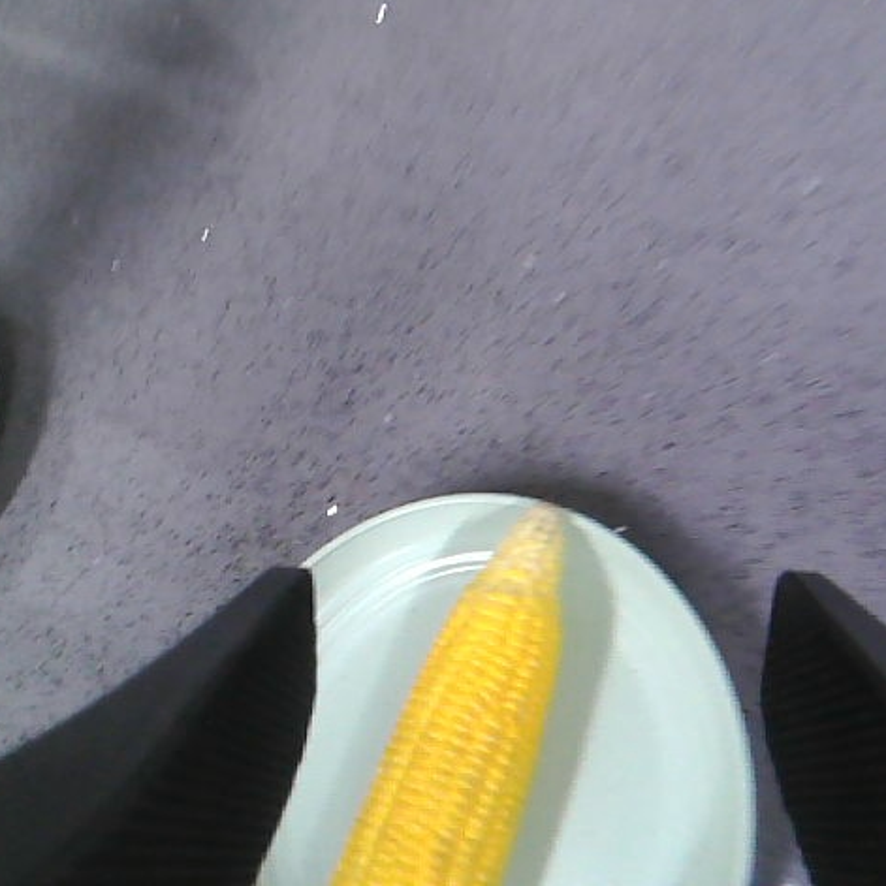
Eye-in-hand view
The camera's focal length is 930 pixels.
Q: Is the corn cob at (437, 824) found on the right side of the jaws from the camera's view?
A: No
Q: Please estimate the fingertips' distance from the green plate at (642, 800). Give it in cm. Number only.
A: 21.0
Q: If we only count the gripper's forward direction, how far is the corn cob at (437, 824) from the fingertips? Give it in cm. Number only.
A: 11.1
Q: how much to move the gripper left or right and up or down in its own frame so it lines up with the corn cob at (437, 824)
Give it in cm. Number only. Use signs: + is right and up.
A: -3.1, -14.4
